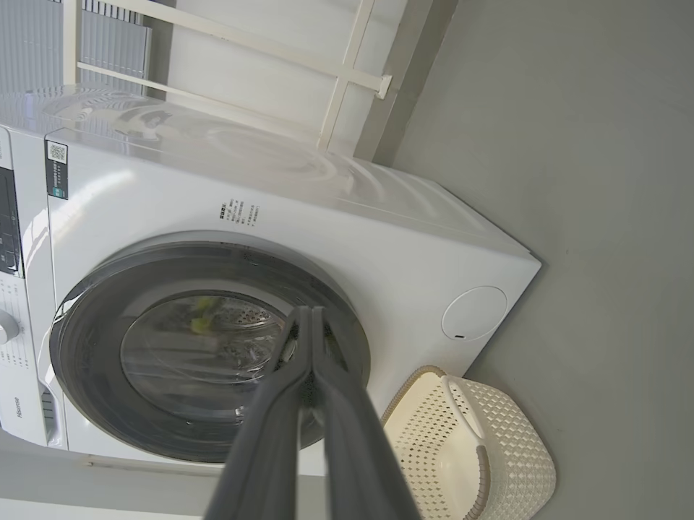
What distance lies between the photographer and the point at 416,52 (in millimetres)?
1013

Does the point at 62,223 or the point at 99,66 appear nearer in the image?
the point at 62,223

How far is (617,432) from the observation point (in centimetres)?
41.9

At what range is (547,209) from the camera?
1.893 feet

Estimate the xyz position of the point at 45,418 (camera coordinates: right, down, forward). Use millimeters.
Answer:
(-513, 273, 531)

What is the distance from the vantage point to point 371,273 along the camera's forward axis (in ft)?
1.595

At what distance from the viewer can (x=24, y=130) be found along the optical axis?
1.071 ft

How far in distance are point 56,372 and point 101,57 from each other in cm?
95.4

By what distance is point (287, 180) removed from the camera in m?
0.460

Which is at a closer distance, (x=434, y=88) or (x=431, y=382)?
(x=431, y=382)

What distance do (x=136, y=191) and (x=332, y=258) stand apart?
249 mm

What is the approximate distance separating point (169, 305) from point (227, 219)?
15.3cm

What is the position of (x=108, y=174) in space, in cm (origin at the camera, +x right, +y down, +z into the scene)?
(-26.2, -9.5, 35.8)

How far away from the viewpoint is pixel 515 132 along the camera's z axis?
2.218 feet

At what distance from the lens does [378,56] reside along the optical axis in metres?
1.136

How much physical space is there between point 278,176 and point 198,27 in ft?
2.282

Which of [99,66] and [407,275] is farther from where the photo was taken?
[99,66]

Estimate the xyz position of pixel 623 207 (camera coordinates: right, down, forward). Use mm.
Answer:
(337, -64, 468)

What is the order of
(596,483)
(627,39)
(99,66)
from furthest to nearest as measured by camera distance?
(99,66) > (627,39) > (596,483)

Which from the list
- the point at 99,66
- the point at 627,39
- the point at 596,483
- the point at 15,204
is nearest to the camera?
the point at 15,204

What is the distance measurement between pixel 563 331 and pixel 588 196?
18.7 centimetres

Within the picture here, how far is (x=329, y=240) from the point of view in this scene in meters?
0.449

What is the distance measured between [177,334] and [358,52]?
3.322 feet
